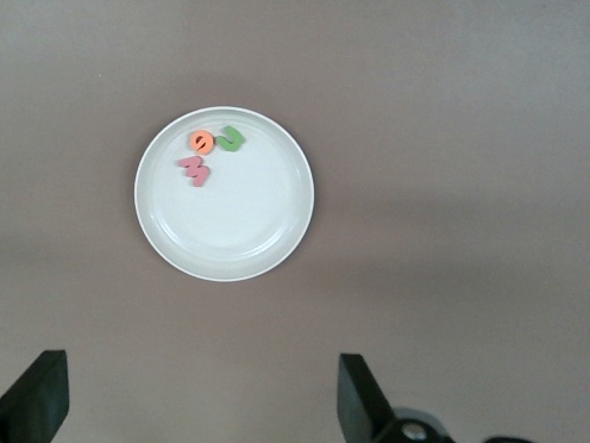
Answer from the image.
Query: What's the beige plate at column 234, row 232's width?
Result: 199 mm
Query: What's the range from the camera to the beige plate at column 234, row 232?
Result: 542 mm
